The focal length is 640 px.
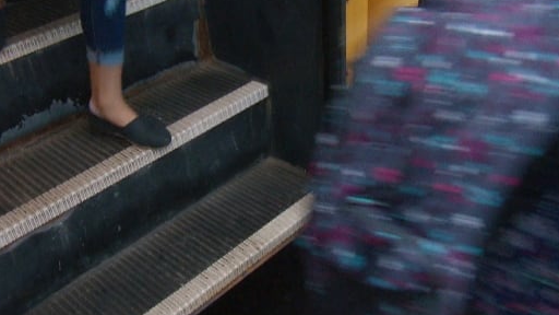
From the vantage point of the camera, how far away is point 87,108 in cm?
197

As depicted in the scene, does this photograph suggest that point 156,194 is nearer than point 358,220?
No

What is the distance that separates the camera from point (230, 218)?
195 cm

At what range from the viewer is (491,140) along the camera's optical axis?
0.54m

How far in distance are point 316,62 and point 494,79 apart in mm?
1384

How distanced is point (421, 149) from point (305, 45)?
138cm

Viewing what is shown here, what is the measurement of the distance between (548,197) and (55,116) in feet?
5.30

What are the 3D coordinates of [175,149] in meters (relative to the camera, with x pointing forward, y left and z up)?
(1.86, 0.30, 0.02)

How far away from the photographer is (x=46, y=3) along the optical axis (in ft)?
6.73

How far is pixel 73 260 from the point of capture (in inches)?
68.9

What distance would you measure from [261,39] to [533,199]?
4.98ft

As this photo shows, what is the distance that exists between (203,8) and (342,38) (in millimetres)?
534

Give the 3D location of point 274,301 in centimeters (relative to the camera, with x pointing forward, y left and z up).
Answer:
(204, 2, -46)

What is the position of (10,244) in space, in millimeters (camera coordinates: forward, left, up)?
(1584, 662, -214)

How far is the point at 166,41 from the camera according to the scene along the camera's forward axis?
2.10 metres

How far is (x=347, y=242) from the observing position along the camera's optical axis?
63 cm

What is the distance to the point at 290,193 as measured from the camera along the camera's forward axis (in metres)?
2.03

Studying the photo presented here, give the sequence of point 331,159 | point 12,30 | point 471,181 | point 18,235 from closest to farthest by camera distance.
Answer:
point 471,181
point 331,159
point 18,235
point 12,30

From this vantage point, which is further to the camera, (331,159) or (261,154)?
(261,154)

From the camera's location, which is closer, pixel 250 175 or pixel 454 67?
pixel 454 67

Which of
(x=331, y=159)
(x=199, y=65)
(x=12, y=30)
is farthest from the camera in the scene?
(x=199, y=65)

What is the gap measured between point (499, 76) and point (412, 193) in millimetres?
127

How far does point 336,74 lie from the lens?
193 centimetres
